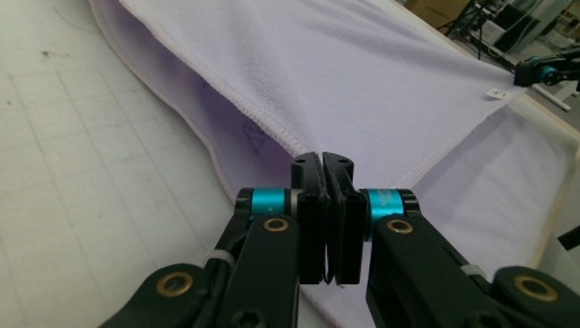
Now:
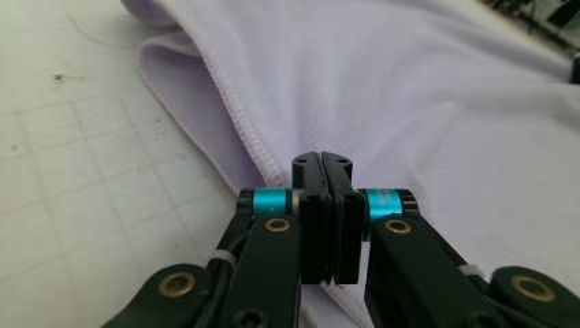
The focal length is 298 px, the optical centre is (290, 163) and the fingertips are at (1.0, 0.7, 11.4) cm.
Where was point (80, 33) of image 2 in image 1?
[63, 20]
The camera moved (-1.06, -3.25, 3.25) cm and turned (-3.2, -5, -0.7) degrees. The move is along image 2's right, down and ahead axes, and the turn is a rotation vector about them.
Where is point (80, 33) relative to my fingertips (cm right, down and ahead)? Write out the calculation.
Match in image 1: (63, 20)
Lens distortion: small
With the camera's turn undone = (63, 20) rotated by (3.2, 5, 0.7) degrees = (98, 6)
Disparity in y = 6 − 33 = -27 px
Pixels from centre = 6 − 163 = -157 px
Depth = (focal length × move down − pixels from centre × move ahead) / disparity = (298 × (-3.25) − (-157) × 3.25) / (-27) = (-968.5 − (-510.25)) / (-27) = -458.25 / (-27) = 17.0 cm
Right of the camera = (x − centre x) × depth / focal length = (80 − 290) × 17.0 / 298 = -12.0 cm
Down from the camera = (y − centre y) × depth / focal length = (33 − 163) × 17.0 / 298 = -7.4 cm
Offset = (right, down, depth) − fingertips = (-12.0, -7.4, 17.0) − (1.0, 0.7, 11.4) = (-13.0, -8.1, 5.6) cm
Is that point where the fingertips would close? no
